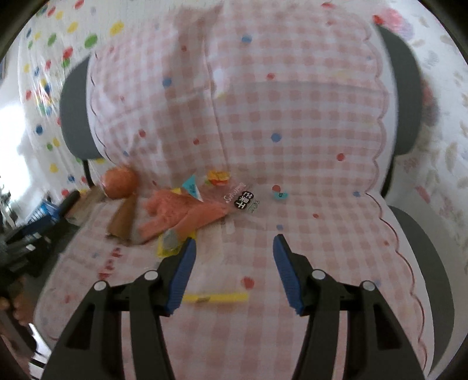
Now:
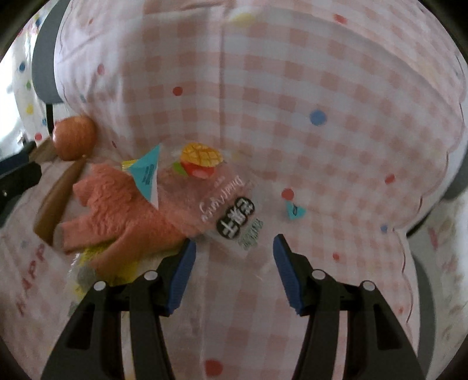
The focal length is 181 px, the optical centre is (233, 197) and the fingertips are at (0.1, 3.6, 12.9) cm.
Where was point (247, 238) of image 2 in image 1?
[251, 208]
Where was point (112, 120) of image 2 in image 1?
[153, 166]
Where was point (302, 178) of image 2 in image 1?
[281, 175]
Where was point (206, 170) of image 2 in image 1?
[223, 182]
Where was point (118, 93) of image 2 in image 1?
[159, 147]
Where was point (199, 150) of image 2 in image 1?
[217, 173]
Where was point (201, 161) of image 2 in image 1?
[219, 178]
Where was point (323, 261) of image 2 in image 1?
[306, 220]
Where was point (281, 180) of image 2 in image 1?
[270, 180]
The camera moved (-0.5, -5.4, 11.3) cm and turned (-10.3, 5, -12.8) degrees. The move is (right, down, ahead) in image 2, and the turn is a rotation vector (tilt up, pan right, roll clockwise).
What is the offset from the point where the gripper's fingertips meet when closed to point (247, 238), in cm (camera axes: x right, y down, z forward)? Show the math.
In image 1: (251, 208)
Lens distortion: small
Corrected for the turn = (251, 208) rotated by (10.3, -5, 12.8) degrees = (236, 178)
Disparity in y = 178 - 238 = -60 px
Pixels from centre = 178 - 197 = -19 px
Depth = (focal length · move down - pixels from centre · move ahead) / disparity = (181 · (-5.4) - (-19) · 11.3) / (-60) = (-977.4 - (-214.7)) / (-60) = -762.7 / (-60) = 12.7 cm
Right of the camera = (x - centre x) · depth / focal length = (247 - 233) · 12.7 / 181 = 1.0 cm
Down from the camera = (y - centre y) · depth / focal length = (238 - 197) · 12.7 / 181 = 2.9 cm
From the fingertips = (right, down, depth) - fingertips = (1.0, 2.9, 12.7) - (0.1, 3.6, 12.9) = (0.9, -0.7, -0.2) cm
Between the fingers? yes
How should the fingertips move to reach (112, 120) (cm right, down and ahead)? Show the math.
In image 1: (153, 166)
Lens distortion: too large to triangulate
Depth by eye ≈ 17.1 cm
Right of the camera ≈ -14.9 cm
Down from the camera ≈ -9.4 cm
From the fingertips = (right, down, depth) - fingertips = (-14.9, -9.4, 17.1) - (0.1, 3.6, 12.9) = (-15.0, -13.0, 4.2) cm
Between the fingers? no
